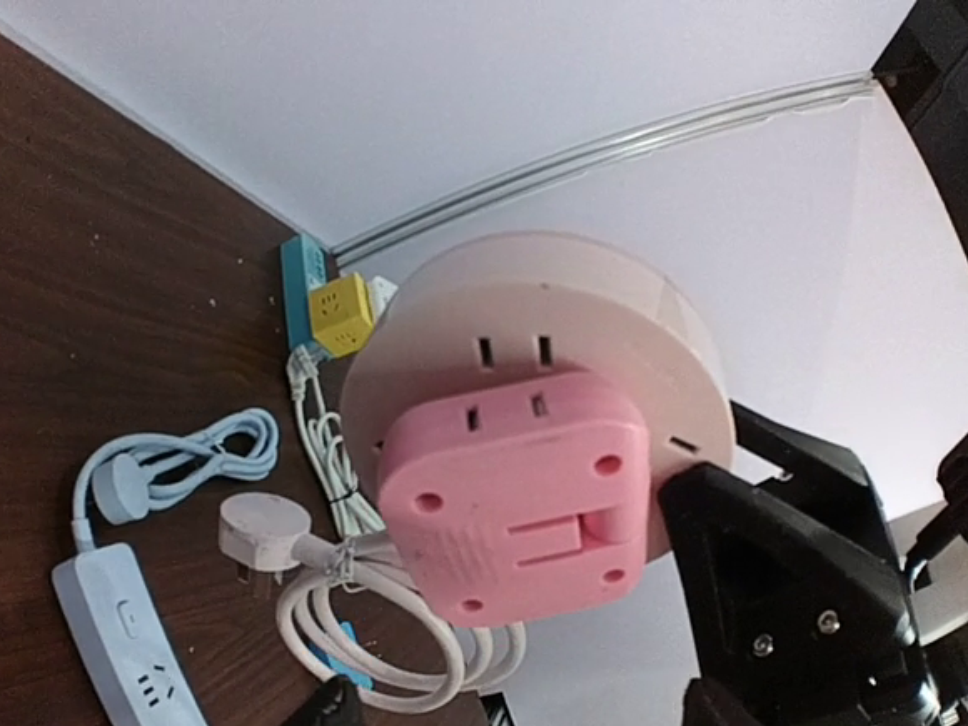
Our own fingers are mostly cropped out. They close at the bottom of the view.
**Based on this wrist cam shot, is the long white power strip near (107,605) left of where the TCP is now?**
yes

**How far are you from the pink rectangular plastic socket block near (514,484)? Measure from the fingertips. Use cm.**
4.3 centimetres

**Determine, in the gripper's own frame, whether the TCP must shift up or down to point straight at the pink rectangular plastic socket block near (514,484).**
up

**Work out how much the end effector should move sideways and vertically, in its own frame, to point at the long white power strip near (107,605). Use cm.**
19.9 centimetres left / 8.2 centimetres down

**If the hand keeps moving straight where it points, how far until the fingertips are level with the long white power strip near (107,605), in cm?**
9.0 centimetres

